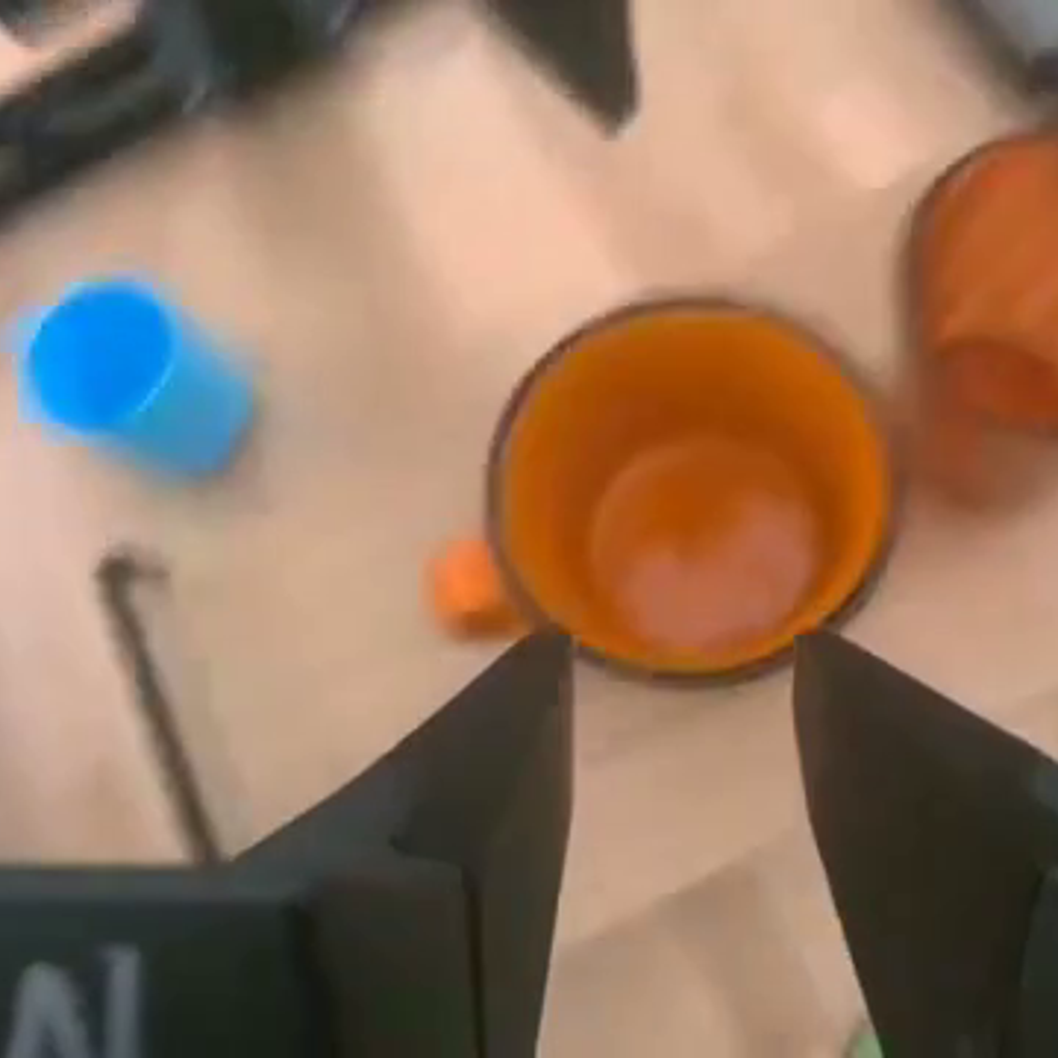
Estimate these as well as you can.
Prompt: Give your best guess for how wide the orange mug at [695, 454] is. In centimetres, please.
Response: 11.0 cm

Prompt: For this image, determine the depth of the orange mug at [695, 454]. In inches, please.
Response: 13.4 in

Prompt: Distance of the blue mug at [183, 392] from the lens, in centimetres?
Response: 49.0 cm

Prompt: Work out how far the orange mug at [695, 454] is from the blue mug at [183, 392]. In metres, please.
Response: 0.294 m

